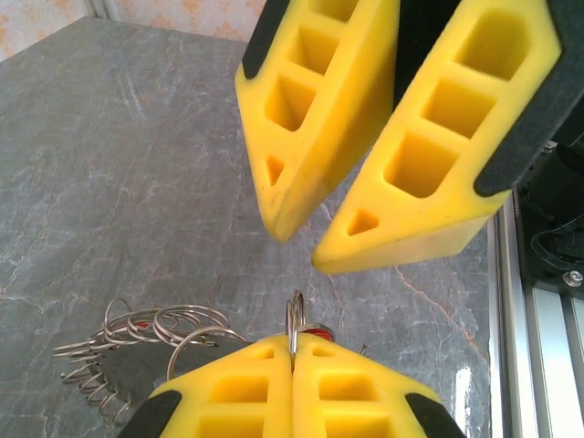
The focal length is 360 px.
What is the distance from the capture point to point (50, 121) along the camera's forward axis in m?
0.447

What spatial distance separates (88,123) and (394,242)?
478mm

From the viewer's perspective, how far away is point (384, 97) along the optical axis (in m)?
0.101

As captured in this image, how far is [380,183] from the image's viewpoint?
0.070 m

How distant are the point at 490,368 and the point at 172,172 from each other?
341mm

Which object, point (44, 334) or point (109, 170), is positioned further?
point (109, 170)

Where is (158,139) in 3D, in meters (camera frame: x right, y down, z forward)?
(-0.154, -0.096, 0.426)

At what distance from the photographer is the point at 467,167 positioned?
0.210 ft

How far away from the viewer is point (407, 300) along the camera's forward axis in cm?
29.4

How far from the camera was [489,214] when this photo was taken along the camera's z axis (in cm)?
6.4

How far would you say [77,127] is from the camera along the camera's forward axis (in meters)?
0.440

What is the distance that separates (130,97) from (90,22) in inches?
11.29

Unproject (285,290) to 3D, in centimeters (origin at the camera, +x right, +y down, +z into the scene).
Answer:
(-0.2, 5.9, 29.8)

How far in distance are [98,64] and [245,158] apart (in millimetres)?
324

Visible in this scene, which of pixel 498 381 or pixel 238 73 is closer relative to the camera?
pixel 238 73

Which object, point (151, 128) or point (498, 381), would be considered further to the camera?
point (151, 128)

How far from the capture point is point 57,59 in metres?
0.553

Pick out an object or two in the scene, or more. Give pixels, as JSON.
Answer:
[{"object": "keyring", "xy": [297, 321]}]
